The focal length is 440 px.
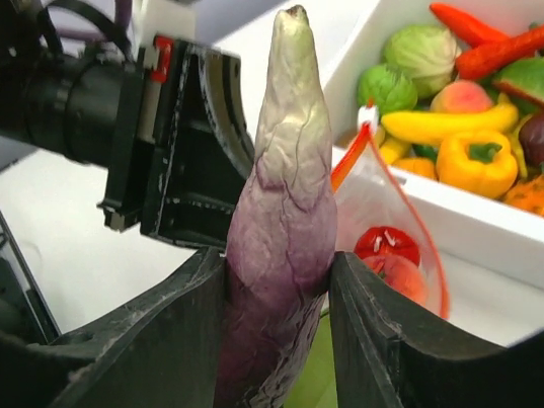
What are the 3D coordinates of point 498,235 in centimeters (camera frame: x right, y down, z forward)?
(20.4, 2.8, 38.5)

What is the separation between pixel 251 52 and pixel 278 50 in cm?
63.8

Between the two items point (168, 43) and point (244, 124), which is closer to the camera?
point (168, 43)

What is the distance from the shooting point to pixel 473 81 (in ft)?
1.702

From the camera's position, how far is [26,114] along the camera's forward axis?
0.228 metres

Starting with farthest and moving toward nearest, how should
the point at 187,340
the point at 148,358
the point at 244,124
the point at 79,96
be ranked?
1. the point at 244,124
2. the point at 79,96
3. the point at 187,340
4. the point at 148,358

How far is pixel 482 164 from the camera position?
420 millimetres

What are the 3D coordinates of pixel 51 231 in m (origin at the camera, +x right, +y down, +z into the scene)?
(-0.288, 0.036, 0.577)

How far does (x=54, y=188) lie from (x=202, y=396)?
1.939 feet

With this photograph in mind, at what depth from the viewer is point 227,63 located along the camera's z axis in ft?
0.762

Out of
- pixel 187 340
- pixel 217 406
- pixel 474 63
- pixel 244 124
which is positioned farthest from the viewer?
pixel 474 63

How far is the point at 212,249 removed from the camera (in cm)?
13.7

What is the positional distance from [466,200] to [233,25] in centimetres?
54.9

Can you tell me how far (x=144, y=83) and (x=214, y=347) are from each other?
0.135m

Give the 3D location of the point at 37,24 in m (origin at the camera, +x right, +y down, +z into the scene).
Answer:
(-0.114, -0.088, 0.214)

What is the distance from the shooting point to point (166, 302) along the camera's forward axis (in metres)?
0.092

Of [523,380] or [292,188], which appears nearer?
[523,380]

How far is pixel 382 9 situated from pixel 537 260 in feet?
1.073

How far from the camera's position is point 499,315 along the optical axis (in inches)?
17.41

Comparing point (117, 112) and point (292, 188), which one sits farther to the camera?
point (117, 112)

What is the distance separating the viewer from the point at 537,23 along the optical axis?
494 mm

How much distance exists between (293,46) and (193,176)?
13.8 cm

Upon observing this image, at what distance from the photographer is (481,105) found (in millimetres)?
498
